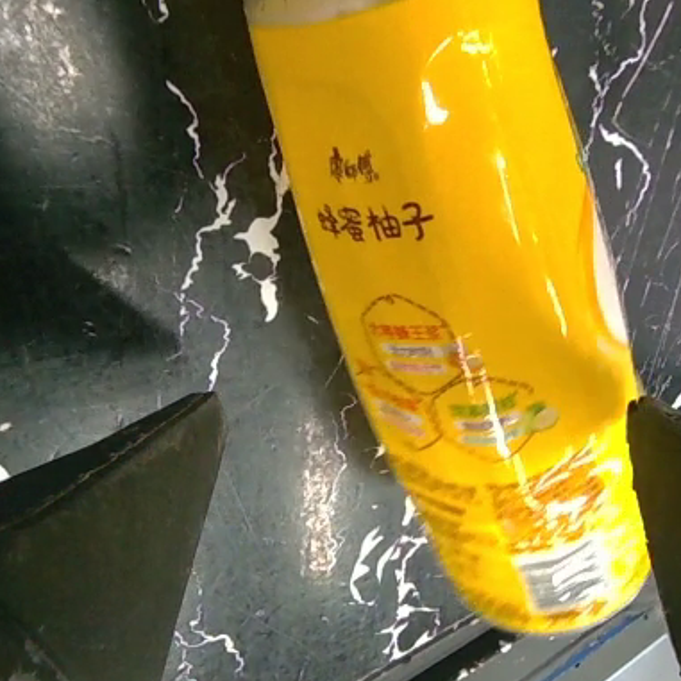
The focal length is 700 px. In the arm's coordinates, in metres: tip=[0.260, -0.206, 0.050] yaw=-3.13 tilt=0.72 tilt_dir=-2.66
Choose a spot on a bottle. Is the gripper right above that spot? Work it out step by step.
Bottle: at (458, 243)
Going straight down, the gripper lands at: (419, 407)
Offset right in the image ≈ 0.000 m
Offset up in the image ≈ 0.043 m
Image right, in the arm's axes = (cos(yaw), sin(yaw)) = (cos(-3.13), sin(-3.13)) = (-1.000, -0.012)
Image up, in the arm's axes = (-sin(yaw), cos(yaw)) = (0.012, -1.000)
Move = offset right × image right + offset up × image up = 0.000 × (-1.000, -0.012) + 0.043 × (0.012, -1.000) = (0.001, -0.043) m
Target = tip + move = (0.260, -0.206) + (0.001, -0.043) = (0.261, -0.249) m
Length of the move = √(0.001² + (-0.043)²) = 0.043 m
Lined up (within 0.02 m)? 0.043 ≥ 0.02, so no
